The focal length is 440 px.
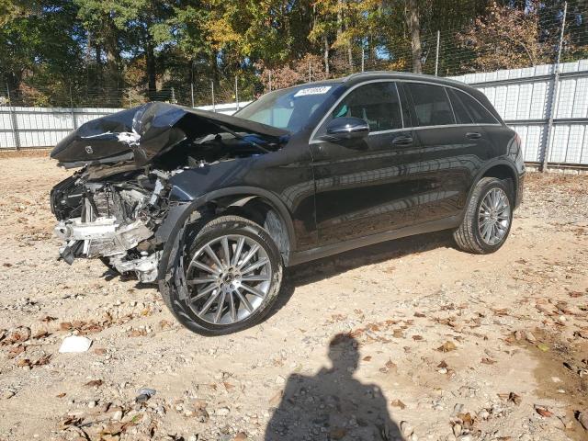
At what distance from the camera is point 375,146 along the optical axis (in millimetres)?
4055

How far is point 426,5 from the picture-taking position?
2469cm

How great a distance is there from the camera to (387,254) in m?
5.29

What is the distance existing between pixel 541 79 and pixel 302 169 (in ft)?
31.2

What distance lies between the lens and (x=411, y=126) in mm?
4391

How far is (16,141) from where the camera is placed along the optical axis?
22.9 metres

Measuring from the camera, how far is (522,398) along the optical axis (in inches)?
102

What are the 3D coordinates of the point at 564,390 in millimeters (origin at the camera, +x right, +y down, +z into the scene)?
(1628, 1025, 2662)

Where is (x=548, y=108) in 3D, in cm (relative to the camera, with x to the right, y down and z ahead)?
(604, -265, 1048)

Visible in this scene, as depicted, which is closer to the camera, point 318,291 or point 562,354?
point 562,354

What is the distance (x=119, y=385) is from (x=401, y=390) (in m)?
1.77

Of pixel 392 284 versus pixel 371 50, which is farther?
pixel 371 50

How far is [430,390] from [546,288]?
2.25 m

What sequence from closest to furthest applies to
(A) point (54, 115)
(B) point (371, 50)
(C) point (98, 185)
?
(C) point (98, 185) → (B) point (371, 50) → (A) point (54, 115)

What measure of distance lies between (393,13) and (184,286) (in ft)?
78.0

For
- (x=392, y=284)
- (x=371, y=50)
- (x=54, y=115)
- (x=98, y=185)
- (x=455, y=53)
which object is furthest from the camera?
(x=54, y=115)

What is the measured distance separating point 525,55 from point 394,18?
405 inches

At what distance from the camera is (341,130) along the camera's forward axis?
12.0 ft

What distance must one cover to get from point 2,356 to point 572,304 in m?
4.60

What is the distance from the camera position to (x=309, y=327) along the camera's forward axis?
3557mm

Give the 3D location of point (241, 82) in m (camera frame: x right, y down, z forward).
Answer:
(-3.57, -9.36, 29.94)

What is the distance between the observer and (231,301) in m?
3.38

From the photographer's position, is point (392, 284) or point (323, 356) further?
point (392, 284)
